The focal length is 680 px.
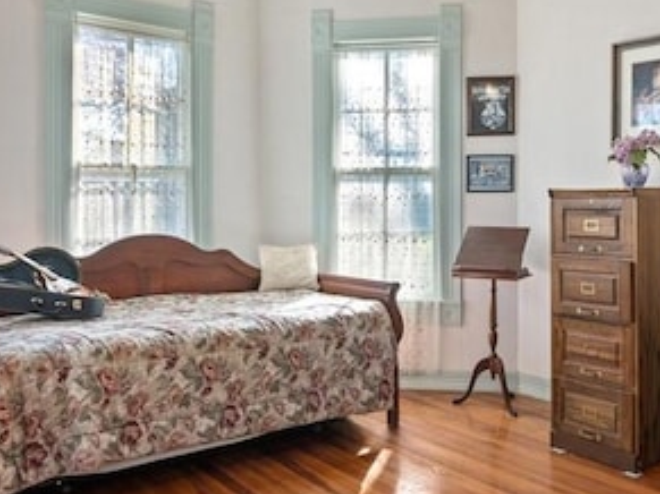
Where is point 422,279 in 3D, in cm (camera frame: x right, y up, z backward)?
(63, -21, -452)

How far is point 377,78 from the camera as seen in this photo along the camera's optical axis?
4.52 metres

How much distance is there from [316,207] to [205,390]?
1801mm

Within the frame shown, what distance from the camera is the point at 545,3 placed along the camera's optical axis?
4028mm

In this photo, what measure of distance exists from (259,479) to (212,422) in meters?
0.33

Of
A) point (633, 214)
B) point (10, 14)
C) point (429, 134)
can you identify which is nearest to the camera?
point (633, 214)

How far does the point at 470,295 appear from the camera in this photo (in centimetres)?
442

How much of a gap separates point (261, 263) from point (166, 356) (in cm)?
143

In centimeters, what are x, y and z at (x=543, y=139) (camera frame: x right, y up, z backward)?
(133, 67, -410)

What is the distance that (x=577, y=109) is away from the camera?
12.7 feet

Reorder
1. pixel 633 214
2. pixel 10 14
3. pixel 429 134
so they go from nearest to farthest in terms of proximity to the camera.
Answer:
pixel 633 214 < pixel 10 14 < pixel 429 134

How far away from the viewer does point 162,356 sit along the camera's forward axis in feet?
9.81

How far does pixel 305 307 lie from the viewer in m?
3.66

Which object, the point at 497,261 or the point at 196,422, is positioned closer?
the point at 196,422

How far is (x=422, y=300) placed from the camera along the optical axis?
450 cm

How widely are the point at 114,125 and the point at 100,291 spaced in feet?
3.26

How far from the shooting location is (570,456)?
10.7 ft

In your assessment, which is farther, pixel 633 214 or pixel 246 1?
pixel 246 1

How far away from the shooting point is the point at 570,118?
155 inches

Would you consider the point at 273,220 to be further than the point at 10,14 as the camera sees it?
Yes

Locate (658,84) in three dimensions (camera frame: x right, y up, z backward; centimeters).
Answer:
(174, 86, -345)

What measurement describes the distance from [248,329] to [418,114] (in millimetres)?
2023

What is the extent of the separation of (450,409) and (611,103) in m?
2.00
